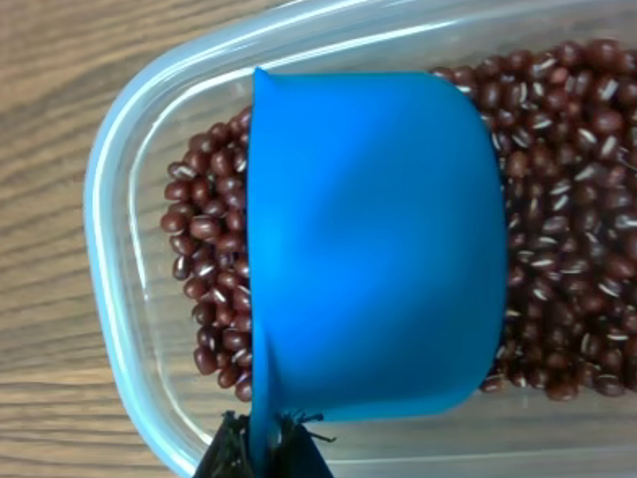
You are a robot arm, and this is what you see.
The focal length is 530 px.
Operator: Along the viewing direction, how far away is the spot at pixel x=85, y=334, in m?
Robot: Around 0.211 meters.
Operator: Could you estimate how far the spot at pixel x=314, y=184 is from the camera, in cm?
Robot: It's 9.9 centimeters away.
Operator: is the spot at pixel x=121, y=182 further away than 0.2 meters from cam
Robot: No.
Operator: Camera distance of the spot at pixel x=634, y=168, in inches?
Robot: Its depth is about 5.4 inches.
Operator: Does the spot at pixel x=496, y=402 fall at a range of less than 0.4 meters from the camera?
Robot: Yes.
